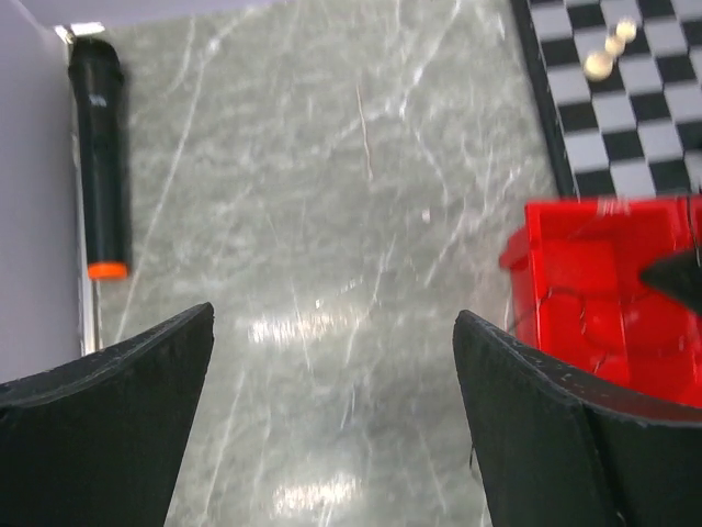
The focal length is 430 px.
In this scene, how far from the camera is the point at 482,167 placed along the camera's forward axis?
42.6cm

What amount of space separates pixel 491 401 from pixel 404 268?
0.303m

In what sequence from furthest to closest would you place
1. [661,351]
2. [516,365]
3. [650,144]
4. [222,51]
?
[222,51]
[650,144]
[661,351]
[516,365]

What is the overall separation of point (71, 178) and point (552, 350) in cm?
51.8

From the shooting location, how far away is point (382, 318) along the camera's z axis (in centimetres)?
40.0

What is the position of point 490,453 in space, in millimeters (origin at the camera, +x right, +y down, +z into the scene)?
(36, 48, 109)

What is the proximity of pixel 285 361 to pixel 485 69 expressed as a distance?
1.180 feet

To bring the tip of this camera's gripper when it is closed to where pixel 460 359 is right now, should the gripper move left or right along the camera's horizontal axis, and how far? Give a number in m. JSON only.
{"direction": "right", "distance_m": 0.042}

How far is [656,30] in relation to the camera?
427 mm

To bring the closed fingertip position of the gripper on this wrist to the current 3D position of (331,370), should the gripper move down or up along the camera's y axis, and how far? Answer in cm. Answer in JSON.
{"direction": "down", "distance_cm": 7.7}

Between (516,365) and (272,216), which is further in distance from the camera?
(272,216)

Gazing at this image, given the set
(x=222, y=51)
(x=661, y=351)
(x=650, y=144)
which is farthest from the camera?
(x=222, y=51)

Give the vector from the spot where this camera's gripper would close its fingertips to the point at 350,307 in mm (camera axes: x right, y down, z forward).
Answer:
(7, 21, 254)

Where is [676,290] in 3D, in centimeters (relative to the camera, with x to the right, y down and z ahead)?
(21.8, 1.6, 28.4)

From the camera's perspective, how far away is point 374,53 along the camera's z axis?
0.454 meters

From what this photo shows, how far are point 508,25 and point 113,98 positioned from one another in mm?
417

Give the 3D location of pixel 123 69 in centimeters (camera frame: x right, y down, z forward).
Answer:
(-24.5, -21.3, 46.0)

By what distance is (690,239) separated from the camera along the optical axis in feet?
1.074

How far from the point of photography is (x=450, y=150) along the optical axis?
43.0 centimetres

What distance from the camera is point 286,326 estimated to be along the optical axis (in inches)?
15.80

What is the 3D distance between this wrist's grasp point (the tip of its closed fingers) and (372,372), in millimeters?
256

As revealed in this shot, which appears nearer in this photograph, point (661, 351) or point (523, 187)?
point (661, 351)

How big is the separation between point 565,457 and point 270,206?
38.2 cm

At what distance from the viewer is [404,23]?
46.1cm

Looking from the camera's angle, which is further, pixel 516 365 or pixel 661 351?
pixel 661 351

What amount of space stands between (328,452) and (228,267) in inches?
7.65

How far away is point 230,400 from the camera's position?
39.0 cm
